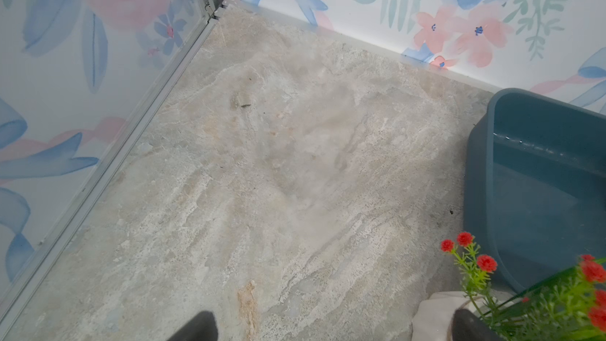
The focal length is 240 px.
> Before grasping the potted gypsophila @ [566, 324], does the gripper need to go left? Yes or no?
No.
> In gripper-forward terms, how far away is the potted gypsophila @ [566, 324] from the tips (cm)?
2.3
